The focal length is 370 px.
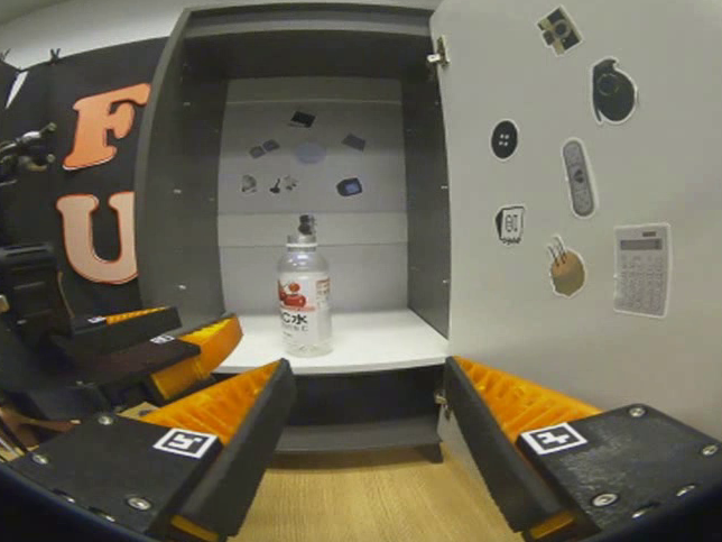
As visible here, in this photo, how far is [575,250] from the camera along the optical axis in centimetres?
19.8

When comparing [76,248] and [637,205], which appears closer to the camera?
[637,205]

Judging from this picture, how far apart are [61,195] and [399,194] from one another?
967 mm

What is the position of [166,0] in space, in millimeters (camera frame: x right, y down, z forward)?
(-980, -1444, 1047)

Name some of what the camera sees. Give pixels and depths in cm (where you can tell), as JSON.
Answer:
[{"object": "bottle", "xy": [304, 300], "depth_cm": 47.7}, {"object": "door", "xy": [654, 152], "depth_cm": 12.2}, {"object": "wooden table", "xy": [362, 512]}]

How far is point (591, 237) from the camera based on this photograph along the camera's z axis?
0.181m

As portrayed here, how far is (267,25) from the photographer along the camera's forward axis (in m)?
0.398

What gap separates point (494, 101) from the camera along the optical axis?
0.913ft

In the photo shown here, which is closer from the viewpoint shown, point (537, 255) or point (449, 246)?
point (537, 255)

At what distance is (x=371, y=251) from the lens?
2.409 feet

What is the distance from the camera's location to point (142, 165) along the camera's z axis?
0.343 metres

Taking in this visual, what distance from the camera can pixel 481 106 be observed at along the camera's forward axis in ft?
1.007

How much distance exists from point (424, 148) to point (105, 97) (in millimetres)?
979

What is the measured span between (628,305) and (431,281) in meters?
0.414

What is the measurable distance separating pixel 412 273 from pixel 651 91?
600 millimetres

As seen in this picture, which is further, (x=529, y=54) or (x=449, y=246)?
(x=449, y=246)

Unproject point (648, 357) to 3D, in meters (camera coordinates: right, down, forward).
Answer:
(0.147, 0.057, 0.135)

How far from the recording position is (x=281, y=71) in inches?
24.44
